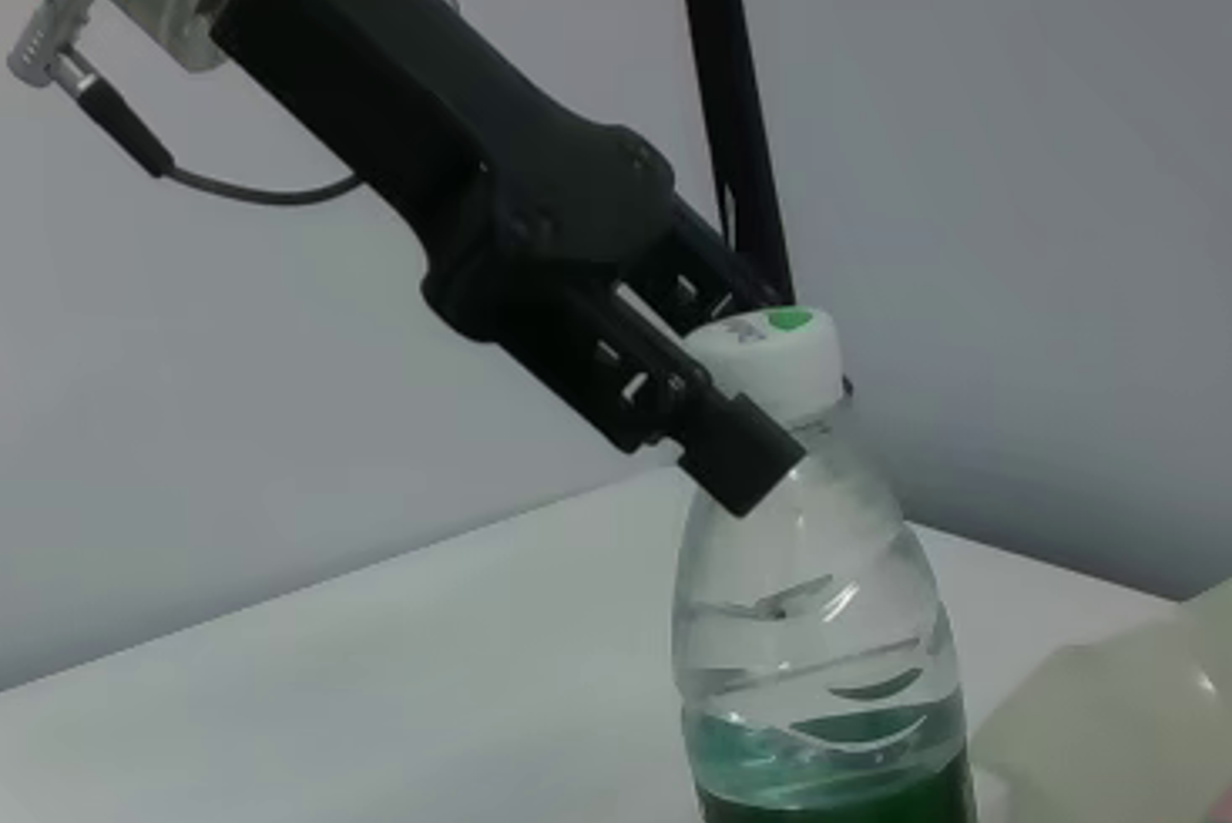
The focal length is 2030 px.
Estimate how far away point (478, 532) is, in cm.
91.9
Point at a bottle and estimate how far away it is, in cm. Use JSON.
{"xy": [810, 619], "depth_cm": 41.5}
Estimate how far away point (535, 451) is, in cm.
92.6
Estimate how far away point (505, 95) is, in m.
0.406
